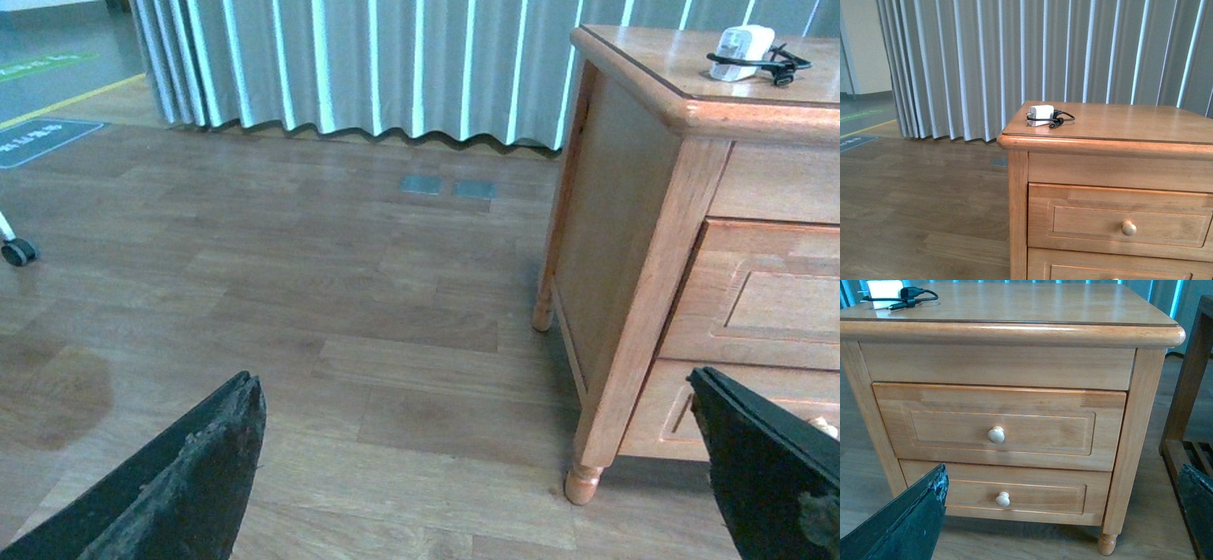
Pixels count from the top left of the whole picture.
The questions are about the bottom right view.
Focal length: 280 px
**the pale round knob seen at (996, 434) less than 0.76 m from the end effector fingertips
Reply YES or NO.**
YES.

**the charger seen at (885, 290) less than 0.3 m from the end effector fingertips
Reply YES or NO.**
NO.

